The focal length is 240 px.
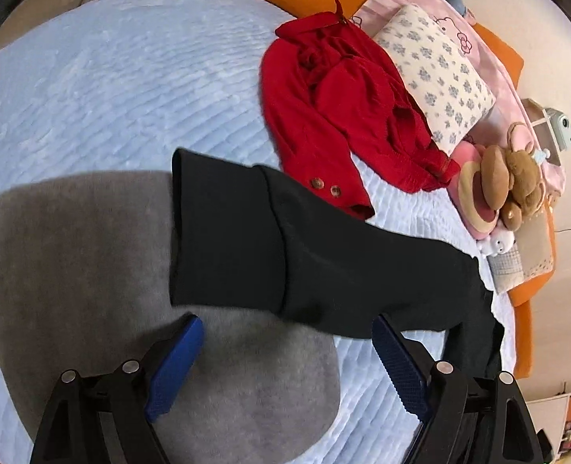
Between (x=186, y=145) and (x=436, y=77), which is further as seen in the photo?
(x=436, y=77)

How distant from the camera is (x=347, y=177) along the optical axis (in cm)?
29.7

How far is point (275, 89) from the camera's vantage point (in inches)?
12.19

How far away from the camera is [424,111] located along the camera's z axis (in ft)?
1.572

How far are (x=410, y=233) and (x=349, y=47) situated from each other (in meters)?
0.380

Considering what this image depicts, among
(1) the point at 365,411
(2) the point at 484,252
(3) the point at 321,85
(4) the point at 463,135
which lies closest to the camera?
(1) the point at 365,411

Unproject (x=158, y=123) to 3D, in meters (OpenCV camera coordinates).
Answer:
(-0.129, -0.113, 0.207)

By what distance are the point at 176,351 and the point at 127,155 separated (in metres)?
0.183

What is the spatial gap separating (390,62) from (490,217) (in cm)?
56.2

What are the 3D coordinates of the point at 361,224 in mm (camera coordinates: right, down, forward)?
(87, -9, 272)

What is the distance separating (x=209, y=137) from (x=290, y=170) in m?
0.097

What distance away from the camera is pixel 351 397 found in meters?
0.216

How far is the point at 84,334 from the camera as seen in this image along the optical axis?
0.284ft

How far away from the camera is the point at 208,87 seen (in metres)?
0.259

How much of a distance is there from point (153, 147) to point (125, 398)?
211 millimetres

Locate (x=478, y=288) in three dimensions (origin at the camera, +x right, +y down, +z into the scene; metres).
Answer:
(0.513, 0.138, 0.484)

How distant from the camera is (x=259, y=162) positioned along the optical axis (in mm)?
260

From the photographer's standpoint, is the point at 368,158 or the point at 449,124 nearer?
the point at 368,158

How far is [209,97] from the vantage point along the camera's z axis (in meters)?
0.254

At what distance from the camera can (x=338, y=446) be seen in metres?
0.189

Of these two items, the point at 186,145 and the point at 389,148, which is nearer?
the point at 186,145

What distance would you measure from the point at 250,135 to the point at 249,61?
172mm

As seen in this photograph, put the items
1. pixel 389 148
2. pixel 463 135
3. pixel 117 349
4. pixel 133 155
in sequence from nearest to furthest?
pixel 117 349 < pixel 133 155 < pixel 389 148 < pixel 463 135
